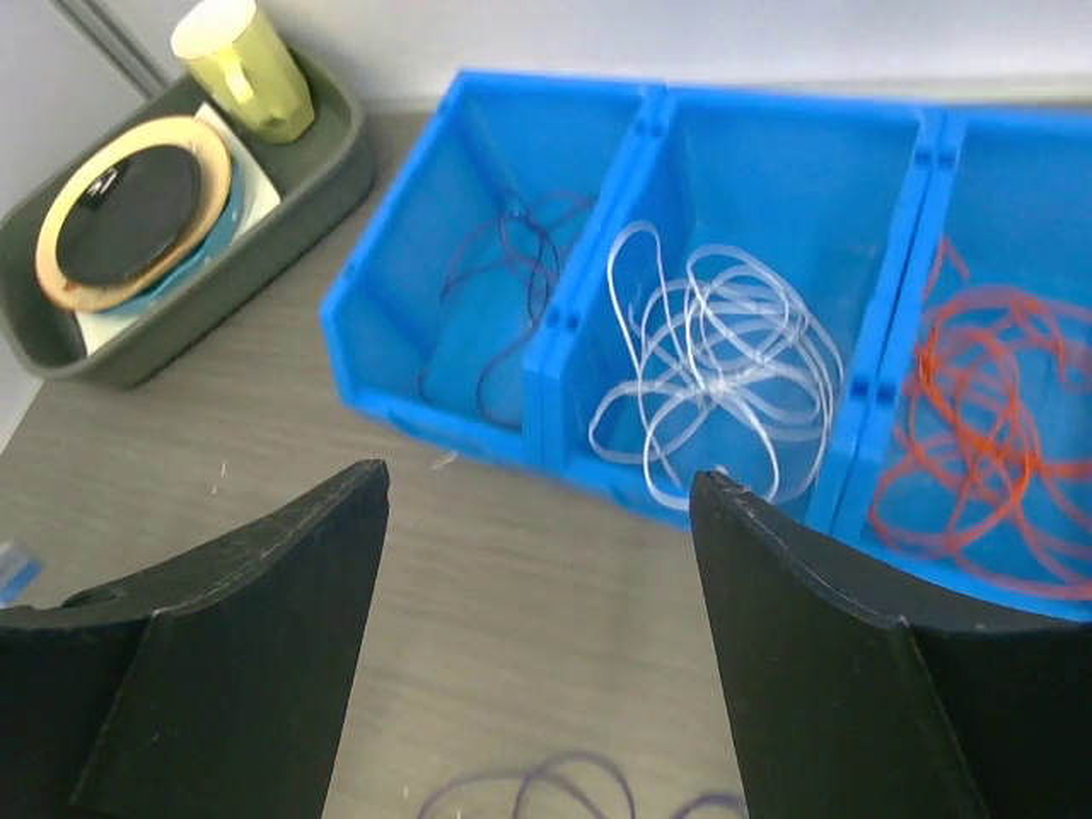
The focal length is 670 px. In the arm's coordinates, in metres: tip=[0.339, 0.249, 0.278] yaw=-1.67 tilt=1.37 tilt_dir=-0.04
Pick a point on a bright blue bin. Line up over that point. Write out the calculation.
Bright blue bin: at (505, 140)
Where the gripper would land: (680, 652)
Offset right in the image ~ -0.085 m
Offset up in the image ~ 0.344 m
Image right, in the arm's axes = (cos(yaw), sin(yaw)) = (cos(-1.67), sin(-1.67)) = (-0.099, -0.995)
Image up, in the arm's axes = (-sin(yaw), cos(yaw)) = (0.995, -0.099)
Move = offset right * image right + offset up * image up = -0.085 * (-0.099, -0.995) + 0.344 * (0.995, -0.099) = (0.351, 0.051) m
New position = tip + move = (0.339, 0.249) + (0.351, 0.051) = (0.690, 0.300) m
Length of the move = sqrt(0.351**2 + 0.051**2) = 0.355 m
Lined up to begin with (within 0.02 m)? 0.355 >= 0.02, so no
